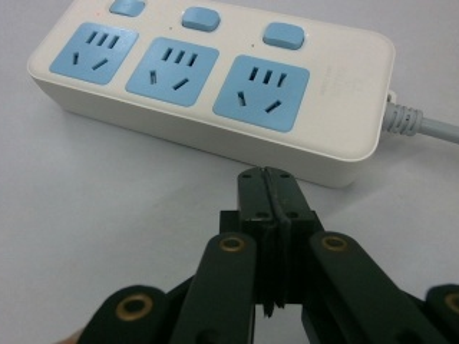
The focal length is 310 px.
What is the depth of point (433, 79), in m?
0.17
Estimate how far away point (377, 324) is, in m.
0.05
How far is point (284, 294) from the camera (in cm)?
7.9
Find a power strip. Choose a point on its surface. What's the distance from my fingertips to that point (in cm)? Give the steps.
Where the fingertips would meet: pixel (264, 192), depth ~ 11.4 cm
Power strip: pixel (251, 83), depth ~ 13.5 cm
Forward = object depth - fingertip depth = 13.5 - 11.4 = 2.1 cm
Right of the fingertips ~ -0.4 cm
Down from the fingertips ~ -4.6 cm
Distance = sqrt(forward**2 + right**2 + down**2) = sqrt(2.1**2 + (-0.4)**2 + (-4.6)**2) = 5.1 cm
